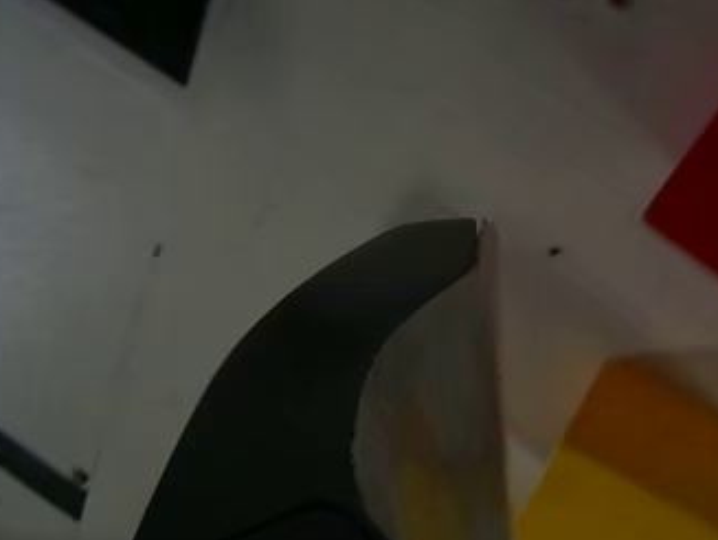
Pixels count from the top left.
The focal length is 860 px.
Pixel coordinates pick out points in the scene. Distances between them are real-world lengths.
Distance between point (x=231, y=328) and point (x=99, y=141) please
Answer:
Around 65mm, point to point.
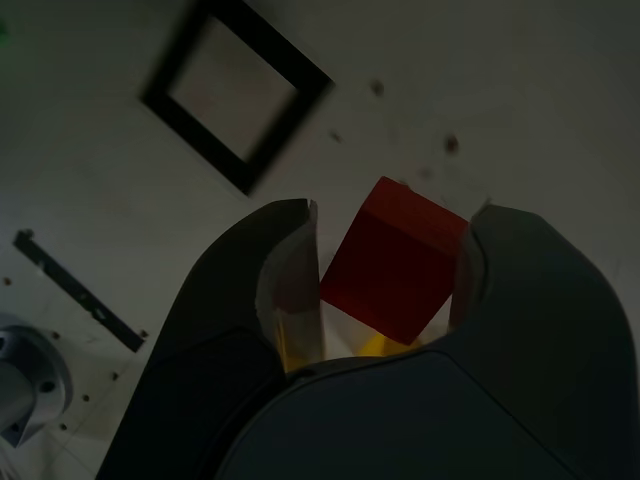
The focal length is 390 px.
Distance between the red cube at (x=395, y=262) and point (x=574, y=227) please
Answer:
Around 178mm, point to point.
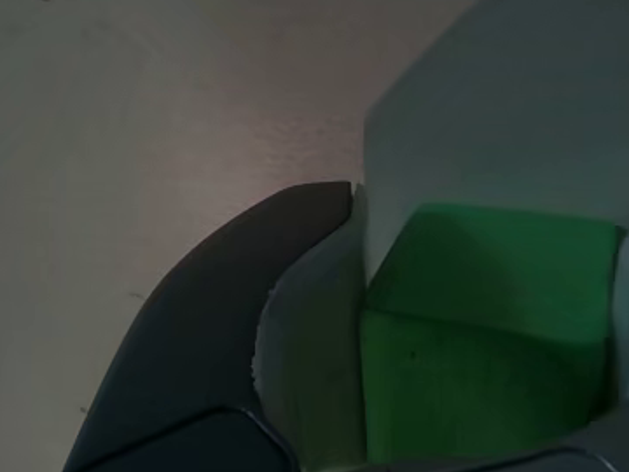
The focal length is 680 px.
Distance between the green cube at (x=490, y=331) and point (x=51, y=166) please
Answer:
Around 128mm, point to point.
